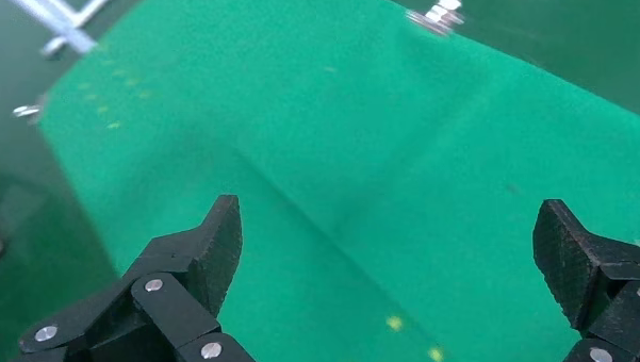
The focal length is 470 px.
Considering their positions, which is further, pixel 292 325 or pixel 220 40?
pixel 220 40

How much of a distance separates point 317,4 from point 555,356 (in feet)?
1.953

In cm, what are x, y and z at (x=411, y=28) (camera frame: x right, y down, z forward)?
(12.6, -20.9, 62.8)

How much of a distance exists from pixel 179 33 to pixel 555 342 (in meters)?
0.813

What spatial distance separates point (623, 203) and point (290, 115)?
433 mm

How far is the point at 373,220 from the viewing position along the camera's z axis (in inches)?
21.29

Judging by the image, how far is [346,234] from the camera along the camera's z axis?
551 mm

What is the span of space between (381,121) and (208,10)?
47.6cm

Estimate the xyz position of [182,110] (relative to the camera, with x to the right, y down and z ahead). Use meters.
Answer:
(-0.228, -0.119, 0.802)

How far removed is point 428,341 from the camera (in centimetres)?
45.7

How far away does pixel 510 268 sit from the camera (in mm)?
442

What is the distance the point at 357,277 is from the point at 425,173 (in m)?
0.143

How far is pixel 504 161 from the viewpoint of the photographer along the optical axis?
0.487 m

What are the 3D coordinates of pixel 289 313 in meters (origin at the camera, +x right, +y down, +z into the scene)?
(-0.035, 0.156, 0.550)

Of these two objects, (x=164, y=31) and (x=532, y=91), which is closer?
(x=532, y=91)

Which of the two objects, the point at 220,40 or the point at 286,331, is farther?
the point at 220,40

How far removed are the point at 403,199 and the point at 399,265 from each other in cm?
7.7

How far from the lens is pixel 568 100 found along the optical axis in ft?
1.565

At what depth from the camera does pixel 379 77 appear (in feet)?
2.027

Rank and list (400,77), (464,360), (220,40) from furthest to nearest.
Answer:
(220,40) > (400,77) > (464,360)

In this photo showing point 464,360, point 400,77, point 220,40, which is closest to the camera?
point 464,360

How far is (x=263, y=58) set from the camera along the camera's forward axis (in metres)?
0.752

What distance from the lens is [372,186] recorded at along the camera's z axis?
1.830 feet
